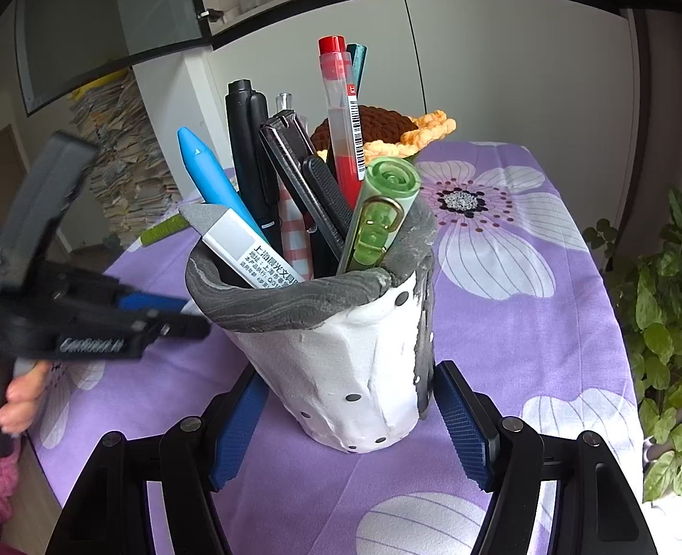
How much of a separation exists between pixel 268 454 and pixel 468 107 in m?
0.676

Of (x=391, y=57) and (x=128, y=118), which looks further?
(x=128, y=118)

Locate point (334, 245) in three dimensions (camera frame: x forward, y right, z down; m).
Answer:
(0.080, -0.002, -0.009)

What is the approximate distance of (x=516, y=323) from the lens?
14.8 cm

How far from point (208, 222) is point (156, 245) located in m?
0.374

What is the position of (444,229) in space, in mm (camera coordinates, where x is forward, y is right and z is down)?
(230, 85, -40)

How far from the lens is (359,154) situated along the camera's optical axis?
8.7cm

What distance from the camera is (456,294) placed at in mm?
177

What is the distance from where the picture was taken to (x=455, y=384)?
91 millimetres

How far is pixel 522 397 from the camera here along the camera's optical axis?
0.375 feet

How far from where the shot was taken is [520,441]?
6.0 centimetres

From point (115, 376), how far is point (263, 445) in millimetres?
160

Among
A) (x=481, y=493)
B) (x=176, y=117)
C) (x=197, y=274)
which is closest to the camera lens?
(x=197, y=274)

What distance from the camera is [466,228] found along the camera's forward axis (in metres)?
0.228

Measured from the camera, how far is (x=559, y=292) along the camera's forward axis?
15.4 centimetres

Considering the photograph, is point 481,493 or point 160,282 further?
point 160,282

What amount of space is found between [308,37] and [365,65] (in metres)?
0.152
